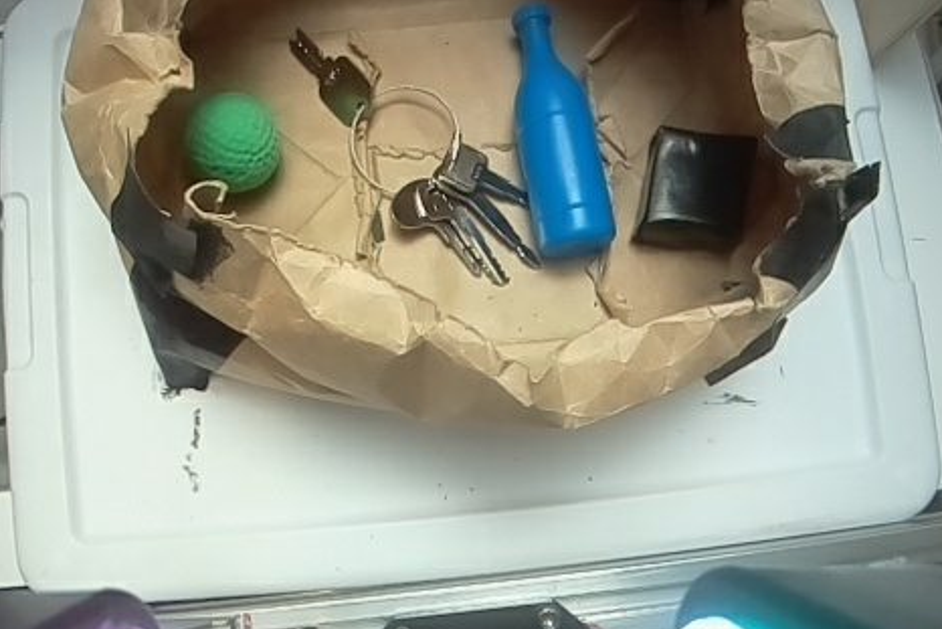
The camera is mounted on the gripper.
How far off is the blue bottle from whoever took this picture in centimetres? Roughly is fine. Roughly 28 centimeters.
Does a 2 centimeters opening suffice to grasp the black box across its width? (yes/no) No.
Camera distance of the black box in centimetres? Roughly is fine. Roughly 28 centimeters.
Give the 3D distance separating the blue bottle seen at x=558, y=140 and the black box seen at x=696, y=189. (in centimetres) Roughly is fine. Roughly 6 centimeters.
